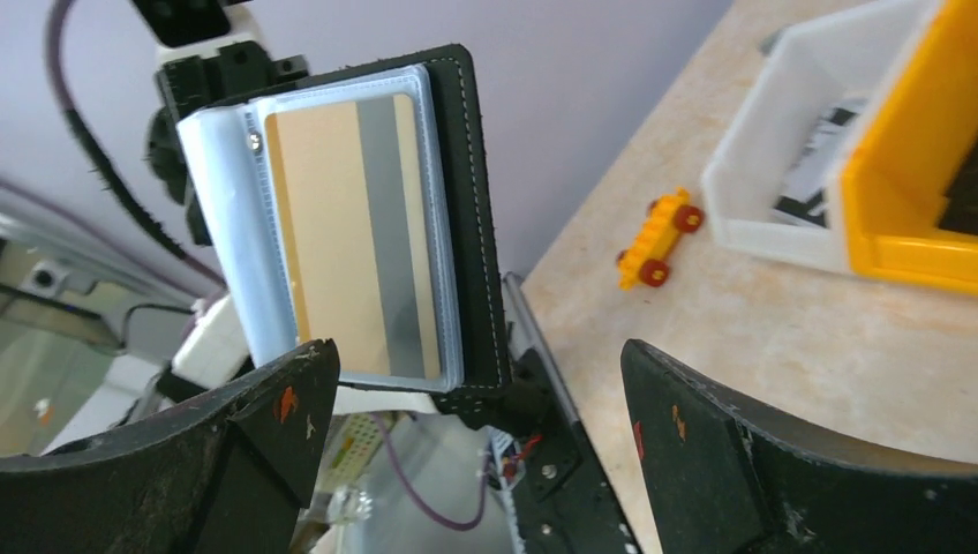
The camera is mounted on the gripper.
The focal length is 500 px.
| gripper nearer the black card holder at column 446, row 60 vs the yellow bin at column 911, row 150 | The black card holder |
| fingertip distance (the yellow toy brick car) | 16.1 inches |
